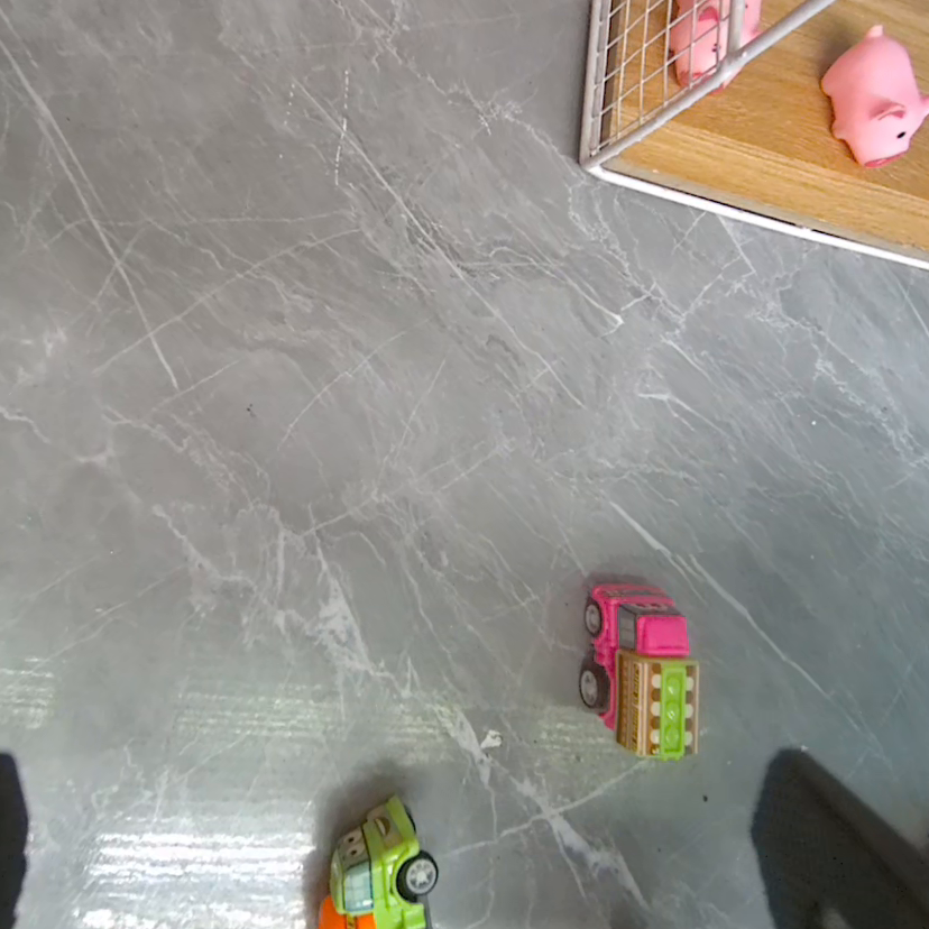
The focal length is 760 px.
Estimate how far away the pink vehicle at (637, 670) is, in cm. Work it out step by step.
Real size ≈ 3.9 cm
Edges: (581, 670), (697, 672)
Apparent size = √((697 - 581)² + (672 - 670)²) = 116 px
Depth = focal length · real size / apparent size = 760 · 3.9 / 116 = 25.6 cm
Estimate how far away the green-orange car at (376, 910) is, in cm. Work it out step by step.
Real size ≈ 3.2 cm
Edges: (319, 920), (423, 902)
Apparent size = √((423 - 319)² + (920 - 902)²) = 106 px
Depth = focal length · real size / apparent size = 760 · 3.2 / 106 = 22.9 cm
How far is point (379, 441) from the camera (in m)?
0.27
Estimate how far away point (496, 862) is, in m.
0.26
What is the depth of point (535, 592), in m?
0.28
